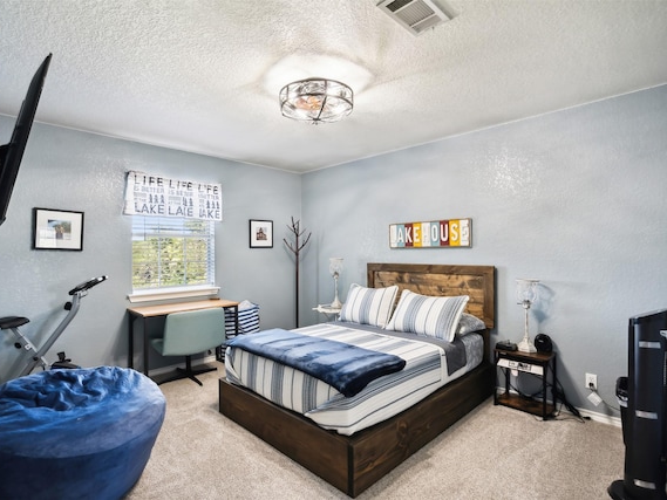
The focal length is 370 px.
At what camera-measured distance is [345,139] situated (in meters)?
3.97

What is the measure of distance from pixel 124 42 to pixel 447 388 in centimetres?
320

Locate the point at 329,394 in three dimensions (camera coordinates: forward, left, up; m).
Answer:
(2.22, 0.02, -0.87)

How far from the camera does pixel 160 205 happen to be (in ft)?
13.1

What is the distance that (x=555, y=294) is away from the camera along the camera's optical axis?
3.22m

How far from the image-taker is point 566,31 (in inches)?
81.6

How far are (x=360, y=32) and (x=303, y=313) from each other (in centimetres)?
413

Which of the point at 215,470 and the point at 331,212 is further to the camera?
the point at 331,212

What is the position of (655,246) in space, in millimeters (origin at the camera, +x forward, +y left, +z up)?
(2781, -2363, 26)

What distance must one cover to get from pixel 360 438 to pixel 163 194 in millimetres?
3299

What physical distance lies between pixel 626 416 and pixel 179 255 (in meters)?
4.21

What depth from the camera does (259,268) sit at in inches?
197

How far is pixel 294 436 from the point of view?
2.37 metres

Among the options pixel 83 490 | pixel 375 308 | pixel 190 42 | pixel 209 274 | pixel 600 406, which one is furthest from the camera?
pixel 209 274

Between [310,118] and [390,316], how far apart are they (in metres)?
2.12

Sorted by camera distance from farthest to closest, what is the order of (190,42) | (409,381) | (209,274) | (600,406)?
(209,274), (600,406), (409,381), (190,42)

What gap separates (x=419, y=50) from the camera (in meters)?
2.22

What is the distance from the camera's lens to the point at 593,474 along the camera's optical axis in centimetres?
229

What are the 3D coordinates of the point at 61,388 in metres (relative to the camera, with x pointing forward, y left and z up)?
(2.16, 1.65, -0.84)

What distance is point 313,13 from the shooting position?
1865mm

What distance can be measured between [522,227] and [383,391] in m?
2.08

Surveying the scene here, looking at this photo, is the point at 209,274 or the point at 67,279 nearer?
the point at 67,279
